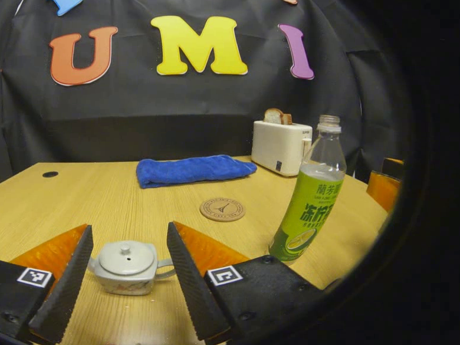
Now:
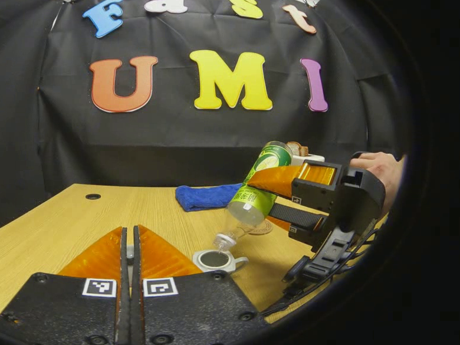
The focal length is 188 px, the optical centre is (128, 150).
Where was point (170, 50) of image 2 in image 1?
[131, 19]
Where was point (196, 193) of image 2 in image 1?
[158, 167]
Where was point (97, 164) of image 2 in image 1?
[59, 140]
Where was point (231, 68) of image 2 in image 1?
[197, 32]
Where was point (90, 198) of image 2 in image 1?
[47, 176]
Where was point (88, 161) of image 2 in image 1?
[51, 139]
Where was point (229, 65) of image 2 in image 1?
[195, 29]
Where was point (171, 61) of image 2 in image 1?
[132, 29]
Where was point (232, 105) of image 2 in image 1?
[200, 69]
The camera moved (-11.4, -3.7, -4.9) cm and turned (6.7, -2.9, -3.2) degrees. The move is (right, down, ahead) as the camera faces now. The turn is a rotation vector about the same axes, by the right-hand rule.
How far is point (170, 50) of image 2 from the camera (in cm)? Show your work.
Same point in image 1: (131, 19)
Lens distortion: too large to triangulate
Depth ≈ 72.9 cm
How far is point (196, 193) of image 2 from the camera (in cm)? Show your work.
Same point in image 1: (158, 167)
Lens distortion: too large to triangulate
Depth ≈ 58.4 cm
